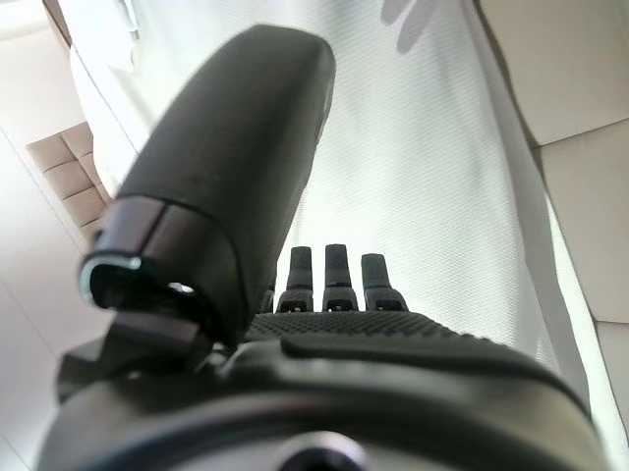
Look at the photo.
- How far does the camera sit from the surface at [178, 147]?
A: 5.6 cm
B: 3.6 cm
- A
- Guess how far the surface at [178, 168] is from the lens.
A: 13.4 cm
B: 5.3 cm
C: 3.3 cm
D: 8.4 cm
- B
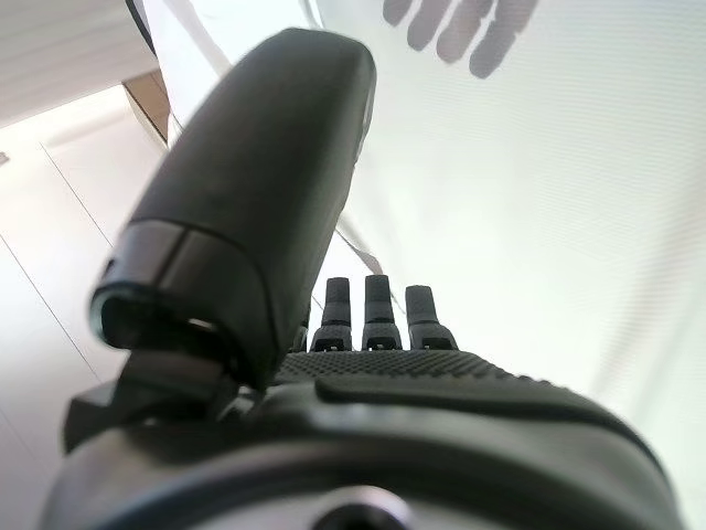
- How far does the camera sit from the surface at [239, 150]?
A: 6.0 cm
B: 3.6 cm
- A
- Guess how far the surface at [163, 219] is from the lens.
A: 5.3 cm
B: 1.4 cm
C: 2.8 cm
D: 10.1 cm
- A
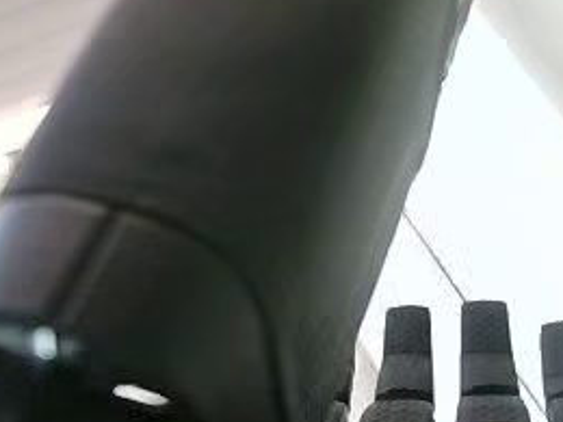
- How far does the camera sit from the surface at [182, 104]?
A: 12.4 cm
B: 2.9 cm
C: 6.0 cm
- C
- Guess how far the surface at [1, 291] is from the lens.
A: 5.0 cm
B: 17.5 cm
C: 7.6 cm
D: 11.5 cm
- A
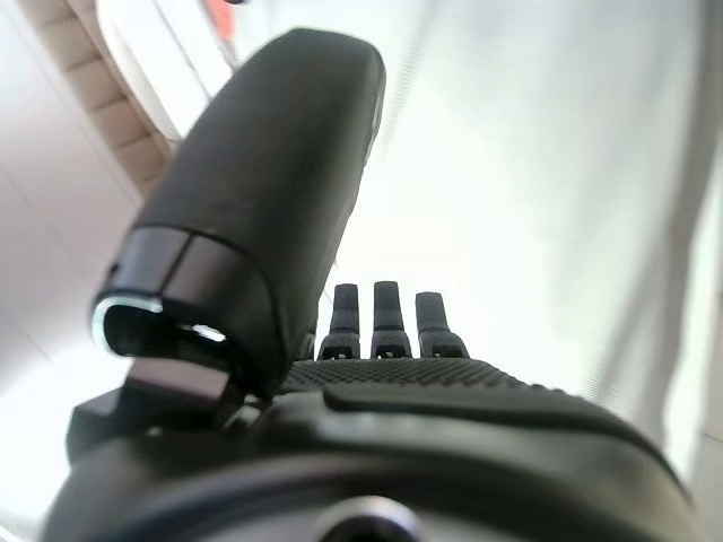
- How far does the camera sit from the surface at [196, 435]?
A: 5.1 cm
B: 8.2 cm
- A
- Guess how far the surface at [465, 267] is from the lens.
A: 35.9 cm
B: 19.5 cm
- A
